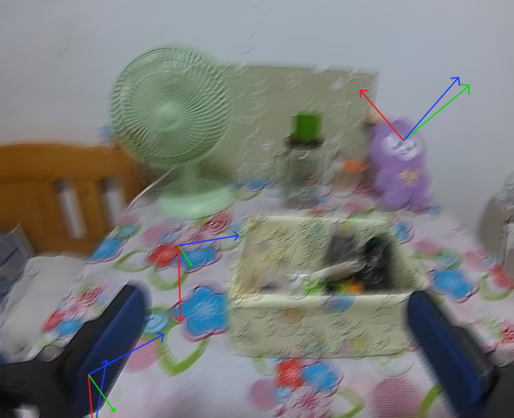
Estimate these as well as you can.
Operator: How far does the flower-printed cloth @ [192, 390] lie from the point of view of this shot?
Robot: 277 mm.
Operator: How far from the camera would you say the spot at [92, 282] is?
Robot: 418 mm.
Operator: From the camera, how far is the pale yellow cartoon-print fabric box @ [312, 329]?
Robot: 289 mm.
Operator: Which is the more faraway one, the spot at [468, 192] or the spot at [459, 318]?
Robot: The spot at [468, 192].
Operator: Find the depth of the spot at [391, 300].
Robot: 264 mm.
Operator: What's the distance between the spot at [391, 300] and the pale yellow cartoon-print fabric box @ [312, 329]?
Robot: 83 mm.
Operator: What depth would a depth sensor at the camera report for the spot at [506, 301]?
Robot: 348 mm.
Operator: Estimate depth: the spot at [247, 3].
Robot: 584 mm.
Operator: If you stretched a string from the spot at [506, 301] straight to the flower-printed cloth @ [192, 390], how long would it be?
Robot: 460 mm.
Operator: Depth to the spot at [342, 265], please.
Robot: 330 mm.
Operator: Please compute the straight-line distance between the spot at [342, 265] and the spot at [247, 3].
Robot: 594 mm.
